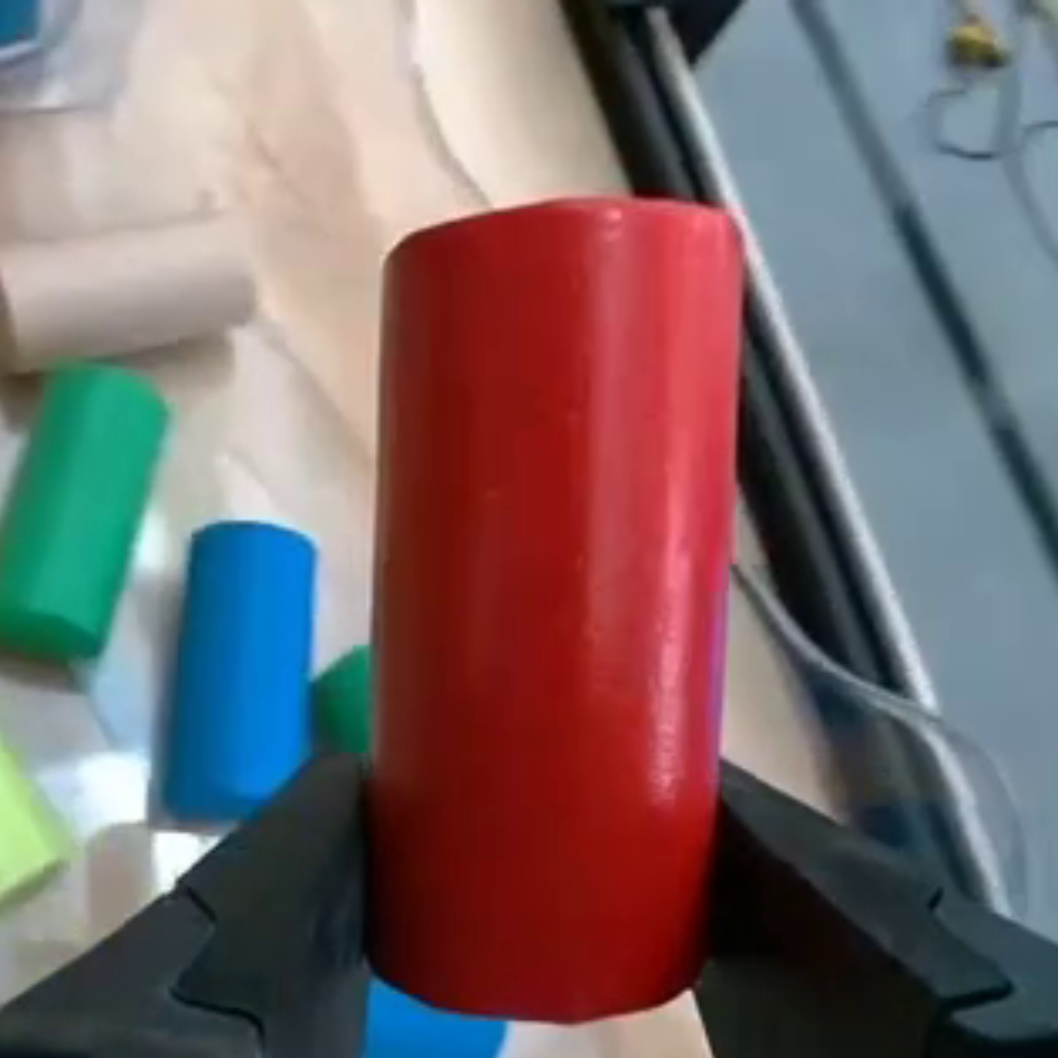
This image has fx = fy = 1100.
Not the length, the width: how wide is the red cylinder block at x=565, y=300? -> about 1.1 in
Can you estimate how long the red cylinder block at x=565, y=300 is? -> about 2.4 in
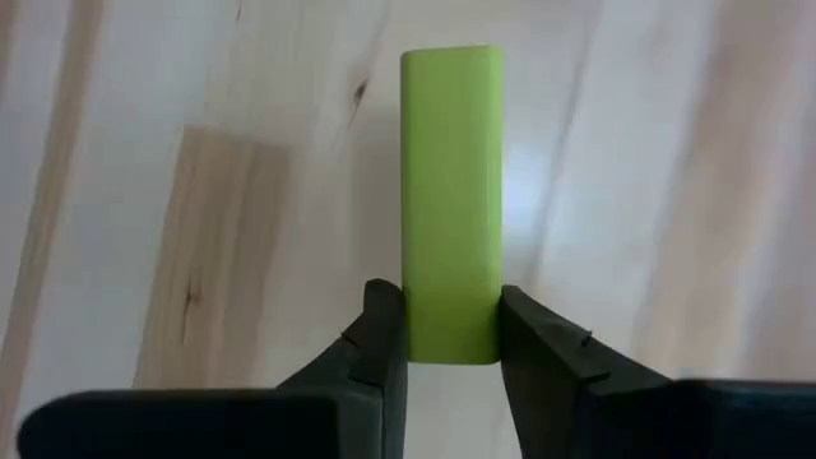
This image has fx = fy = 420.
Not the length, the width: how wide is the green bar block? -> about 0.9 in
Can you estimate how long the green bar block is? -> about 2.8 in
